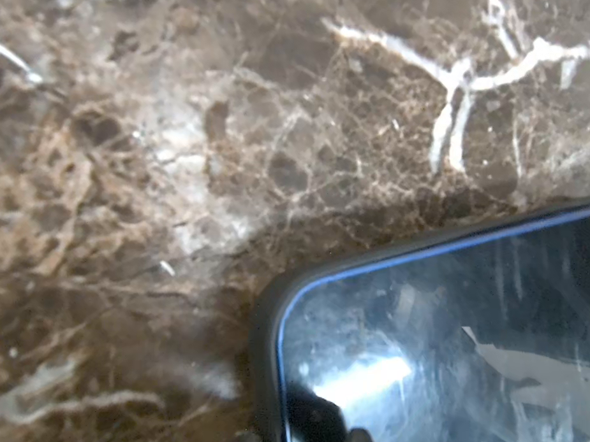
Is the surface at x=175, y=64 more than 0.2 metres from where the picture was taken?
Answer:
No.
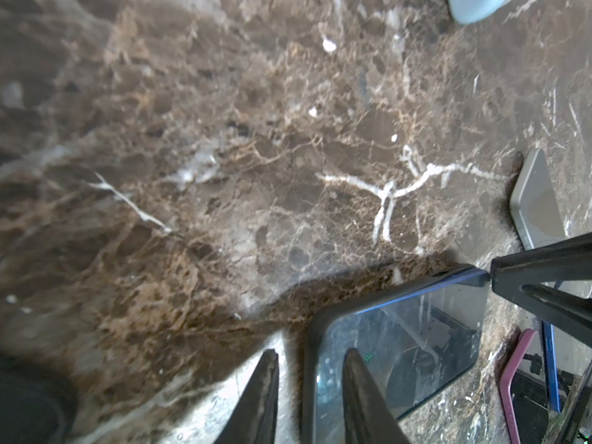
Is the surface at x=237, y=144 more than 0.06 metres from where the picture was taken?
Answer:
Yes.
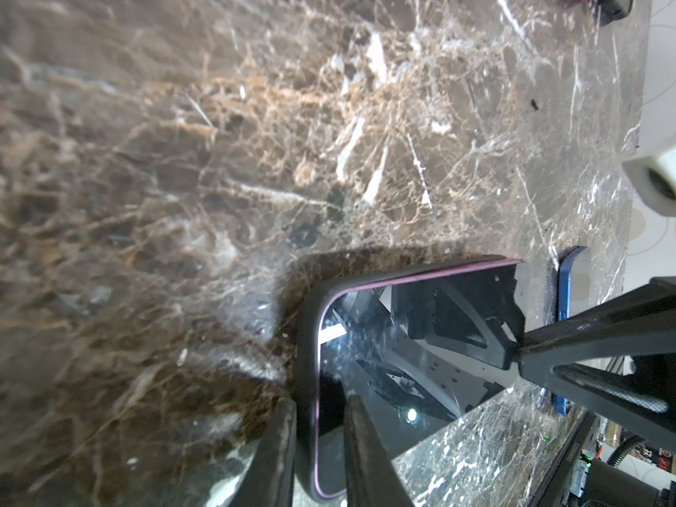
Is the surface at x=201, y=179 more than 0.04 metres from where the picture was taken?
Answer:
Yes.
